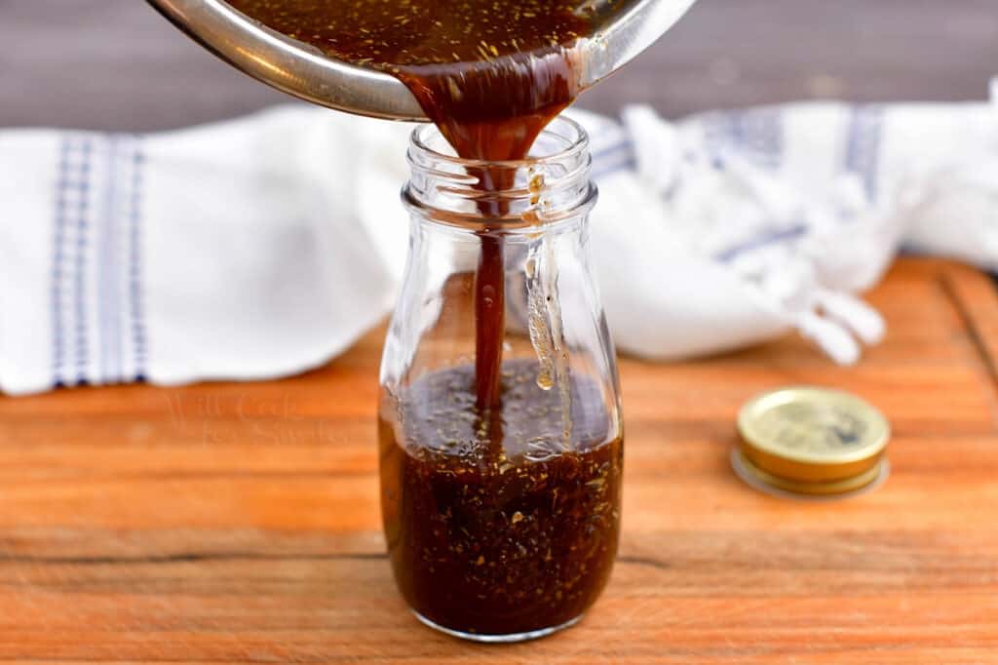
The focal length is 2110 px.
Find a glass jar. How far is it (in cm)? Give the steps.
Pixel: (502, 395)
Edge pixels: (498, 163), (502, 638)
Size in the image = √((502 − 498)² + (638 − 163)²) = 475 px
True size ≈ 12.9 cm
Depth = focal length × true size ÷ size in the image = 2110 × 12.9 ÷ 475 = 57.3 cm
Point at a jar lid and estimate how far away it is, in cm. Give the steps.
Pixel: (812, 441)
Edge pixels: (742, 437), (885, 447)
Size in the image = √((885 − 742)² + (447 − 437)²) = 143 px
True size ≈ 4.6 cm
Depth = focal length × true size ÷ size in the image = 2110 × 4.6 ÷ 143 = 67.9 cm
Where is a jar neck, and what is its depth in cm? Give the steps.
Pixel: (502, 181)
Edge pixels: (403, 192), (588, 177)
Size in the image = √((588 − 403)² + (192 − 177)²) = 186 px
True size ≈ 4.9 cm
Depth = focal length × true size ÷ size in the image = 2110 × 4.9 ÷ 186 = 55.6 cm
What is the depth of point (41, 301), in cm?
74.4
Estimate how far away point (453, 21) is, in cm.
55.1
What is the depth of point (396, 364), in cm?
58.1
